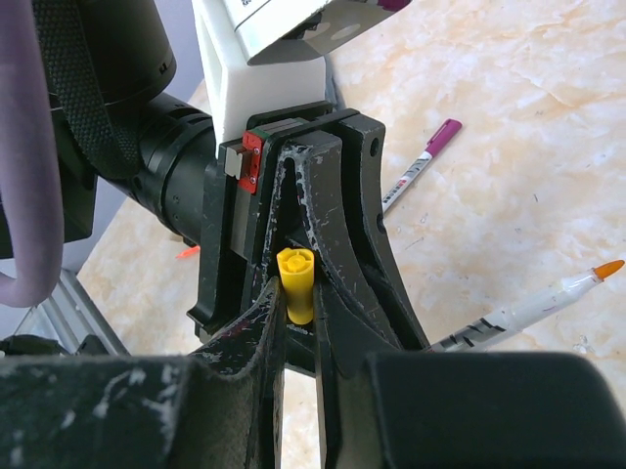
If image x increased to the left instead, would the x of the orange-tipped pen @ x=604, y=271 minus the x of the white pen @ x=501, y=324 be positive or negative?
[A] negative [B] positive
[A] negative
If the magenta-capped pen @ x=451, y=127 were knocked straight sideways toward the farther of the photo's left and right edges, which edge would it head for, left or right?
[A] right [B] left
[B] left
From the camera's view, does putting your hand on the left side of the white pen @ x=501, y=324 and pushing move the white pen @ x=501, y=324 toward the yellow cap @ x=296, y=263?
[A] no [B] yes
[A] no
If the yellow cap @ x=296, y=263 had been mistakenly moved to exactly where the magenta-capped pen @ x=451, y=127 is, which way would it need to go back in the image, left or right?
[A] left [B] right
[A] left
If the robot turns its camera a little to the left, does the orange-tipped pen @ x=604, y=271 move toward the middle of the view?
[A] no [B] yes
[A] no
